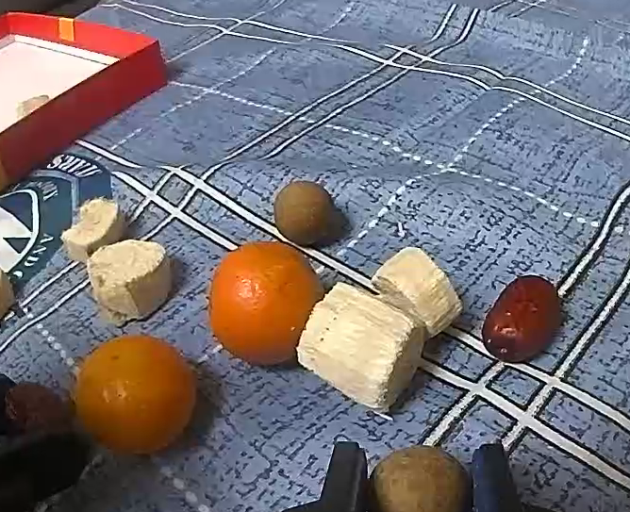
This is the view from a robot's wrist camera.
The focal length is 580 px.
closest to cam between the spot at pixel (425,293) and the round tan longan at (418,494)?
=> the round tan longan at (418,494)
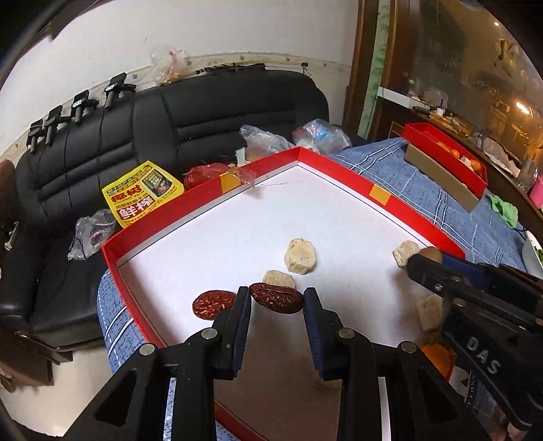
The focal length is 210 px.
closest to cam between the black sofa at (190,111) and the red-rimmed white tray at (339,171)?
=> the red-rimmed white tray
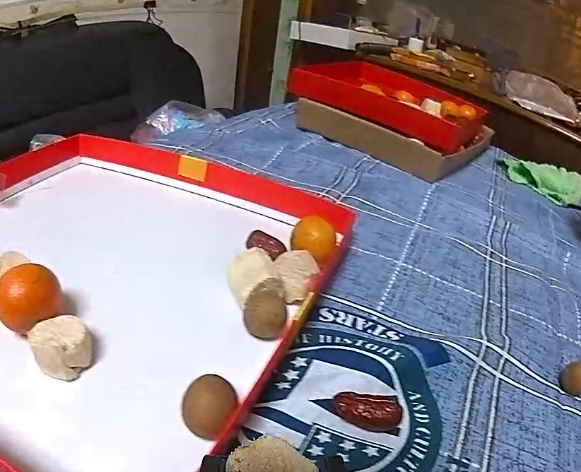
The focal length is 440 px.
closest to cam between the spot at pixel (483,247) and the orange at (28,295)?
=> the orange at (28,295)
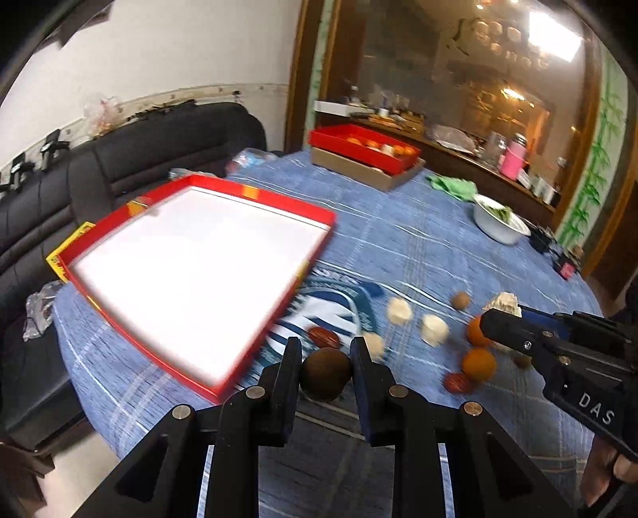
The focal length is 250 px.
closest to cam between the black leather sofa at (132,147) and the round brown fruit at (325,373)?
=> the round brown fruit
